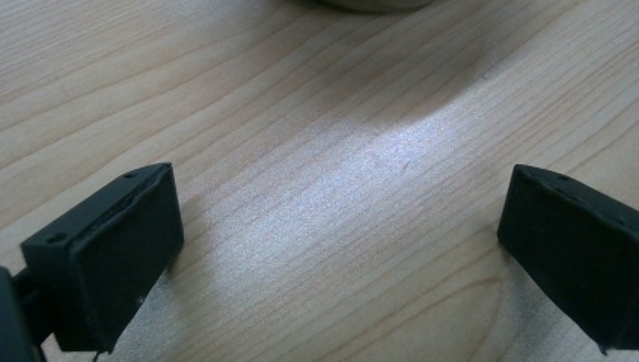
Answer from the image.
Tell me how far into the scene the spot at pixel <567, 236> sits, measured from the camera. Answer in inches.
About 2.7 inches.

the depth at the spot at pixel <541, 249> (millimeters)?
About 75 millimeters.

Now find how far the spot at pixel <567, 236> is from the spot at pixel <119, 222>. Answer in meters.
About 0.090 meters.

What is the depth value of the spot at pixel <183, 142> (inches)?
About 4.3 inches.

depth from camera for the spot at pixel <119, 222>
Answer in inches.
About 2.4 inches.

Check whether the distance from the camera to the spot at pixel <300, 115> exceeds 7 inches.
No.

